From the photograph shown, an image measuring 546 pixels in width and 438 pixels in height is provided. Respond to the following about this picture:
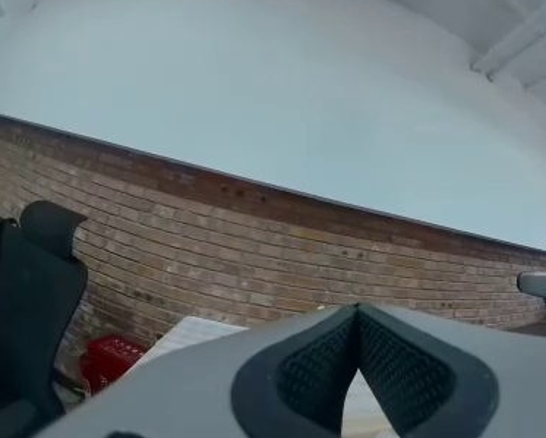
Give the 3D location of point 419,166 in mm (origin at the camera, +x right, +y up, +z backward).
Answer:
(759, 280, -972)

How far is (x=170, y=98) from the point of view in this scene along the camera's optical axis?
1.01 metres

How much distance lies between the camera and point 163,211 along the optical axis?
1105 millimetres

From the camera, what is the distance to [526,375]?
2.7cm

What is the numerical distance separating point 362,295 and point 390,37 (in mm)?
1650

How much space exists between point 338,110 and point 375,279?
90.4 centimetres

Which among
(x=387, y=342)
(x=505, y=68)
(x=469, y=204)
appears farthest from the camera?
(x=505, y=68)

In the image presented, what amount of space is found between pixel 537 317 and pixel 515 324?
41.7 centimetres

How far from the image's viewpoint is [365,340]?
0.09m

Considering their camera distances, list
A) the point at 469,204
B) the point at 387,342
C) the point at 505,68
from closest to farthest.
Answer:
the point at 387,342
the point at 469,204
the point at 505,68

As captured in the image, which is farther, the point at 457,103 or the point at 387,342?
the point at 457,103

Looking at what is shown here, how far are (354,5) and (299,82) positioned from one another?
877 millimetres

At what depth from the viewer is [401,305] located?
104.4cm

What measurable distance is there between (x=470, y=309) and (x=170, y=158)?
192.3 cm

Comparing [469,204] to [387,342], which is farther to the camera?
[469,204]

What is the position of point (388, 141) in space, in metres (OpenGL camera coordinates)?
(0.576, 0.405, -0.984)

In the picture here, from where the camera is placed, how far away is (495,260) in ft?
3.44

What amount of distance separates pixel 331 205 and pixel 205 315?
810mm

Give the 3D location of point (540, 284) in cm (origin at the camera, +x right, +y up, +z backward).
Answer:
(24.8, -7.6, -11.0)

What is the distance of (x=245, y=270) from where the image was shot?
107.6 centimetres

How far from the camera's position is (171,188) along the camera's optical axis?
43.87 inches

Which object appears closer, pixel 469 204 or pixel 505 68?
pixel 469 204

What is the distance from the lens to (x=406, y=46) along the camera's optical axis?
3.430 feet
